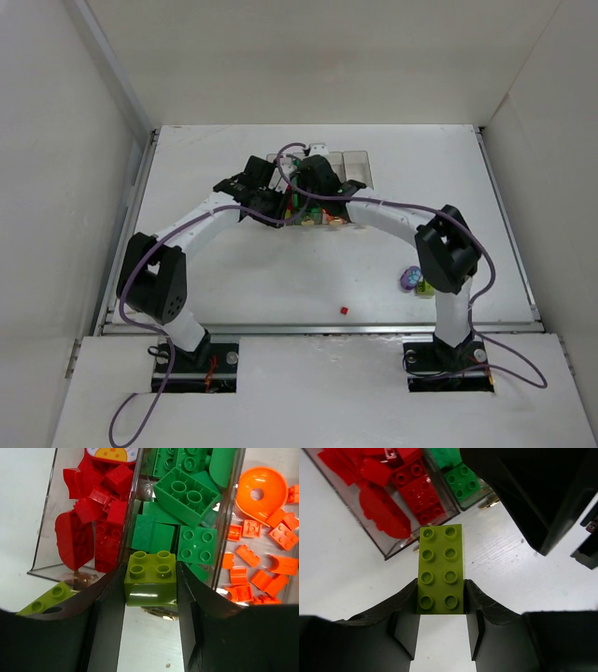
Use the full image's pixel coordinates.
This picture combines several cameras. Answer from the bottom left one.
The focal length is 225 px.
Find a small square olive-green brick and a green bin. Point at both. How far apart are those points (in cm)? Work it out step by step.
Small square olive-green brick: pixel (150, 567), depth: about 14.3 cm
Green bin: pixel (146, 491), depth: about 21.5 cm
Offset across the image: about 6.4 cm
Depth offset = 21.5 - 14.3 = 7.2 cm
Straight-line distance = sqrt(offset across the image^2 + depth offset^2) = sqrt(6.4^2 + 7.2^2) = 9.6 cm
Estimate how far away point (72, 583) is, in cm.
20.8
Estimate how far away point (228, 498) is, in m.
0.179
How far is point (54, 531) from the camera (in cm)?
22.1
